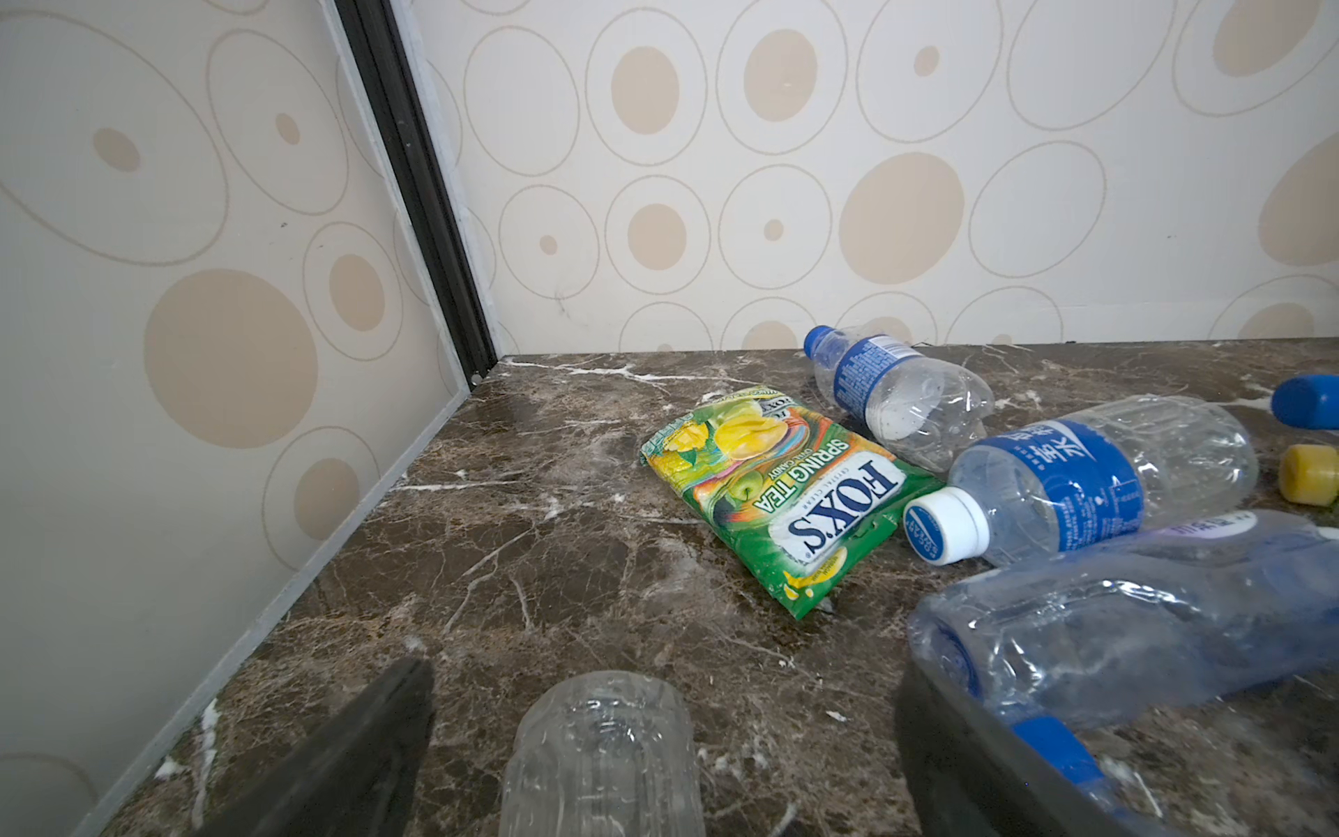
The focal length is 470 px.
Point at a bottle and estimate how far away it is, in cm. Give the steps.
Position in the image: (923, 402)
Endpoints: (874, 436), (911, 348)
Size in pixels = √((911 − 874)² + (436 − 348)²) = 95 px
Actual size ≈ 6.1 cm
Depth = focal length × actual size / size in pixels = 470 × 6.1 / 95 = 30.2 cm
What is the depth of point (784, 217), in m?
0.437
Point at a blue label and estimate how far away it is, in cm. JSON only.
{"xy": [867, 361], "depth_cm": 31.9}
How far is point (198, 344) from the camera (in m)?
0.273
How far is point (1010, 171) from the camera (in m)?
0.397
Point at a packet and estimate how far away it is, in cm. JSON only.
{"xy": [802, 492], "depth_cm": 26.2}
